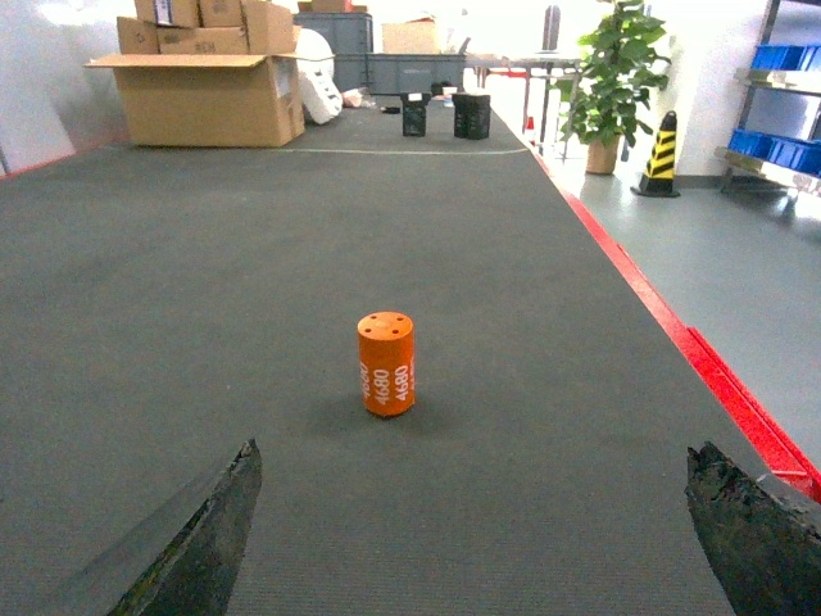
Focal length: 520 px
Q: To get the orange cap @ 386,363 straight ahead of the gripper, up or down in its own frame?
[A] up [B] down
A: B
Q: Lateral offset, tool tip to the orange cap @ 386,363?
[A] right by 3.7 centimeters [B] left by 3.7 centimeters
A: B
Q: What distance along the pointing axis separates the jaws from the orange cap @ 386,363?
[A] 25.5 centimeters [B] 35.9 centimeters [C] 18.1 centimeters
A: A
